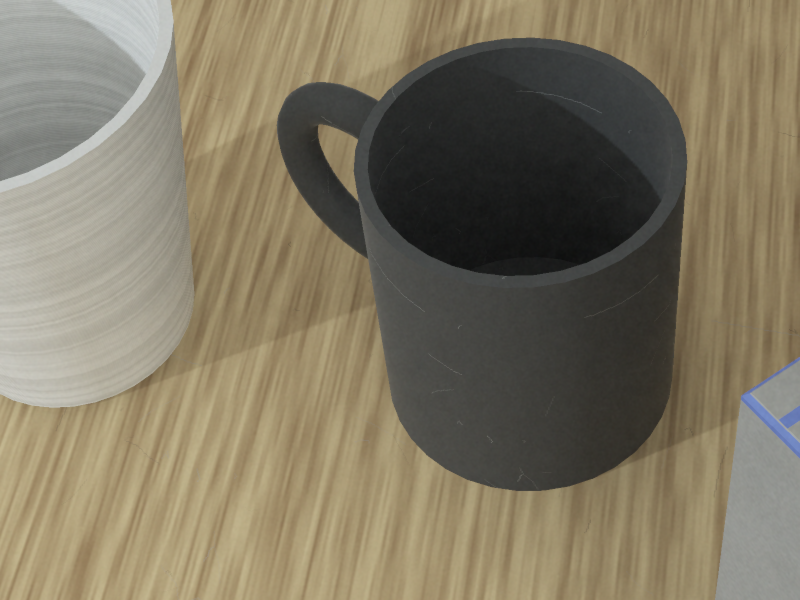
The spot at (557, 268) is how far from the camera, in inches?

~17.1 inches.

I'm wondering how far the mug located at (511, 204) is from the spot at (403, 212). (Unit: inches)

~1.4 inches.

More than 10 inches between the camera and the spot at (687, 315)?

Yes.

Please verify whether the lens is less than 8.8 inches from the mug located at (511, 204).

No.

What's the camera depth reading for the spot at (740, 366), in inches?

~16.4 inches.

distance camera the spot at (528, 197)
(Unit: inches)

~16.4 inches.

